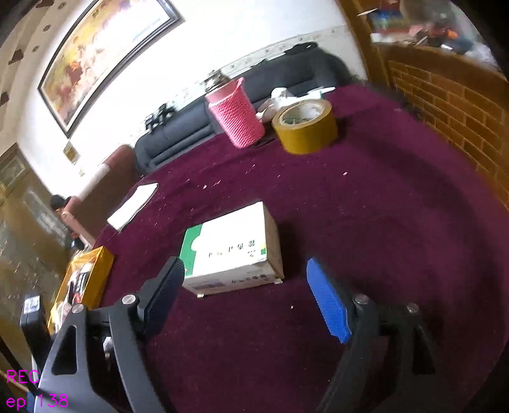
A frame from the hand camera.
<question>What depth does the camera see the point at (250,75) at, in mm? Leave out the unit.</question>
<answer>1151</answer>
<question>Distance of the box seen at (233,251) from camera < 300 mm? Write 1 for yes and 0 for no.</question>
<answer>1</answer>
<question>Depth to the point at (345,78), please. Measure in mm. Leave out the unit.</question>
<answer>983</answer>
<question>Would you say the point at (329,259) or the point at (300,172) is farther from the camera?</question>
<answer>point at (300,172)</answer>
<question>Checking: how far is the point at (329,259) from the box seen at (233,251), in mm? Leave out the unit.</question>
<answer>89</answer>
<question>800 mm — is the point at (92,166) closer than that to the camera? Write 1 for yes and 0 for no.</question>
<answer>0</answer>
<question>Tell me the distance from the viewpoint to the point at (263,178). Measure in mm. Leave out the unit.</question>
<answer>311</answer>
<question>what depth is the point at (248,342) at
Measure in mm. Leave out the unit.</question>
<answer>147</answer>
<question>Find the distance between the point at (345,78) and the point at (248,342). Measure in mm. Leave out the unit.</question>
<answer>1468</answer>
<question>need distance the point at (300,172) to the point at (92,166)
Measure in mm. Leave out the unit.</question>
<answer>2550</answer>
